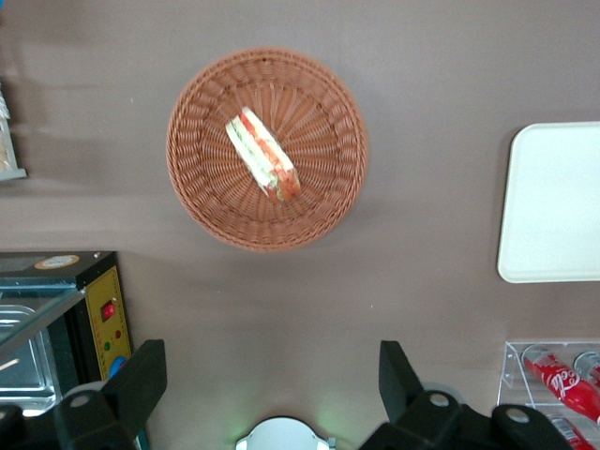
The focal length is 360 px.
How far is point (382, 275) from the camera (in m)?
0.637
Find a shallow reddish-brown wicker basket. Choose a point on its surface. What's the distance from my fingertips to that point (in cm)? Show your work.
Where the fingertips would meet: at (275, 346), depth ~ 16.3 cm
Shallow reddish-brown wicker basket: at (298, 98), depth ~ 55.0 cm
Ahead = object depth - fingertip depth = 55.0 - 16.3 = 38.7 cm
Right of the fingertips ~ 0.6 cm
Down from the fingertips ~ -25.1 cm
Straight-line distance = sqrt(ahead**2 + right**2 + down**2) = sqrt(38.7**2 + 0.6**2 + (-25.1)**2) = 46.1 cm
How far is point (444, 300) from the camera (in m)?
0.649
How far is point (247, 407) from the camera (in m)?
0.715
